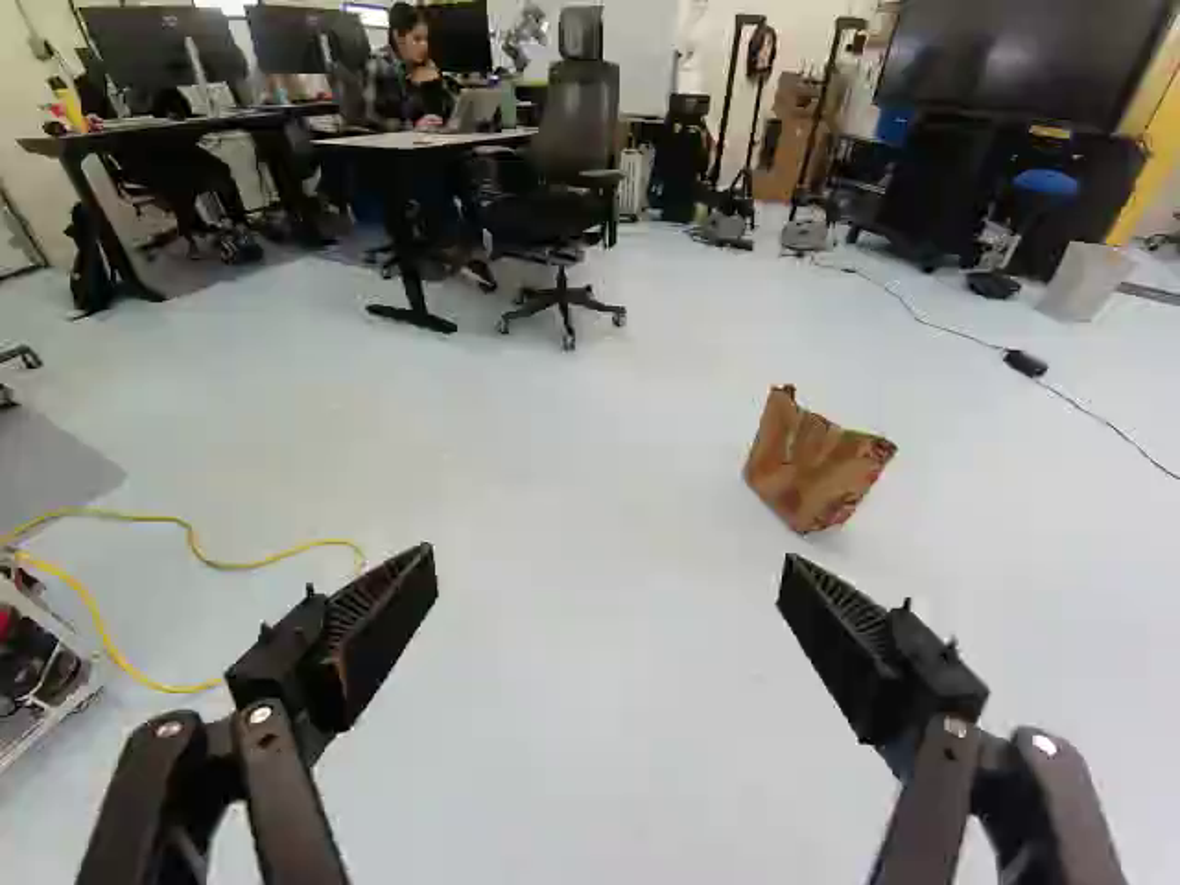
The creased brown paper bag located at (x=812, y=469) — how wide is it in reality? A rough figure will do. 34 cm.
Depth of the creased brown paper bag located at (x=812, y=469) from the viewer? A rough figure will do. 124 cm.
